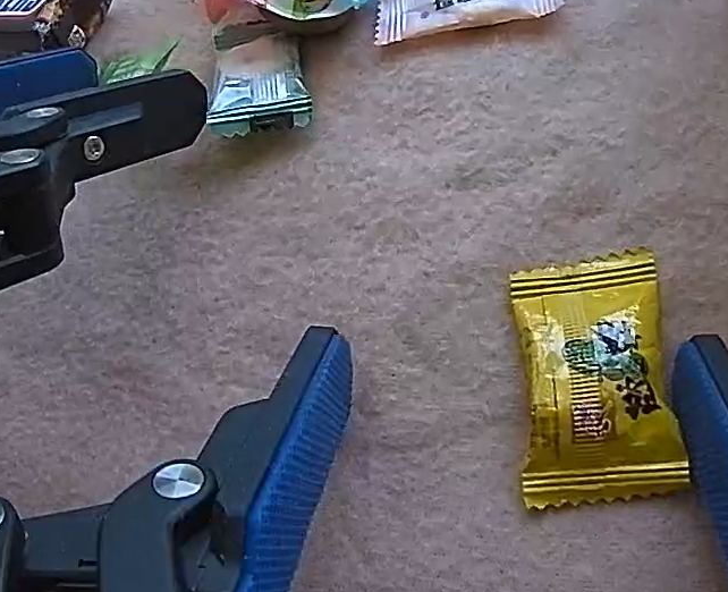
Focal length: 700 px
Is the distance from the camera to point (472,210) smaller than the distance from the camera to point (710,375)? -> No.
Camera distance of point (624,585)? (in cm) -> 10.3
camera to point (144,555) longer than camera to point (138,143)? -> No.
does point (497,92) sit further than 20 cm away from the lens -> No.
